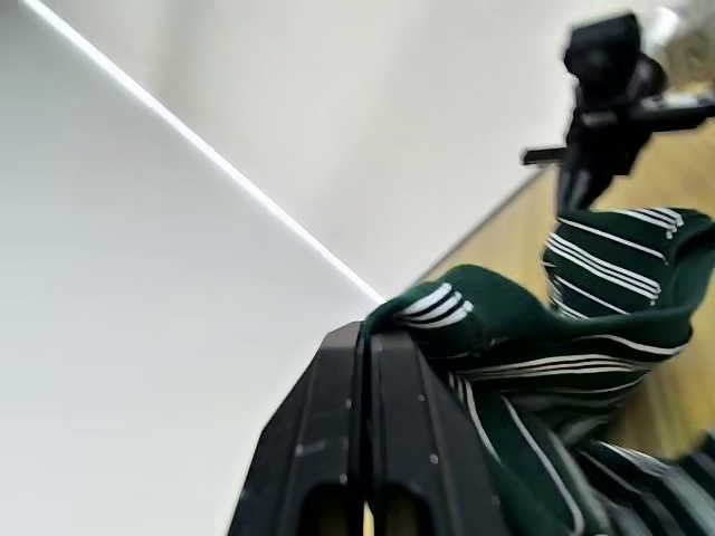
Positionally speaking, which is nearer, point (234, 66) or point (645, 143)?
point (645, 143)

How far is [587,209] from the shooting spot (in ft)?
0.927

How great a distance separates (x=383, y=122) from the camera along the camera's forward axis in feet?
2.697

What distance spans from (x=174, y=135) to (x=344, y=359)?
44.24 inches

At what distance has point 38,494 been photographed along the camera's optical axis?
0.490 meters

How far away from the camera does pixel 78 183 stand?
762mm

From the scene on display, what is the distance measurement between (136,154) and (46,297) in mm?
449

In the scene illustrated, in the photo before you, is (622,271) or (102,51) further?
(102,51)

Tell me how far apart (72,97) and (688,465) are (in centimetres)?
128.9

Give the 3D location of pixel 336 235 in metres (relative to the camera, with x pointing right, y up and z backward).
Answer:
(-0.078, 0.175, -1.038)

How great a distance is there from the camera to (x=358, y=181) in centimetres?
92.4

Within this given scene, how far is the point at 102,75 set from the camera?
93.4 cm

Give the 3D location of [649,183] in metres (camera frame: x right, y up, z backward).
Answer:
(0.354, 0.133, -0.415)

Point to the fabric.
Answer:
(447, 317)

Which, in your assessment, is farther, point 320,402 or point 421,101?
point 421,101

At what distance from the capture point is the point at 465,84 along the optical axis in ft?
2.382

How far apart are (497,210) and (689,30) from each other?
57.5 centimetres

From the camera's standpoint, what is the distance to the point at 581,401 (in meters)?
0.162
